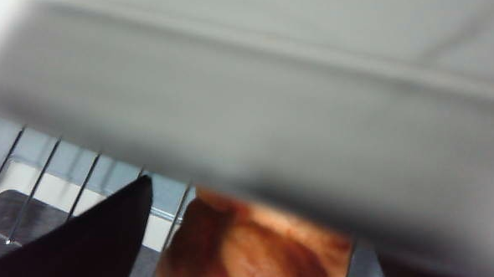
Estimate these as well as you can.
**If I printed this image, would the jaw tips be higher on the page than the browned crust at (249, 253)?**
Yes.

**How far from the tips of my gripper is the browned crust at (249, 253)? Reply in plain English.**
Straight-line range from the fingertips to the browned crust at (249, 253): 2.9 cm.

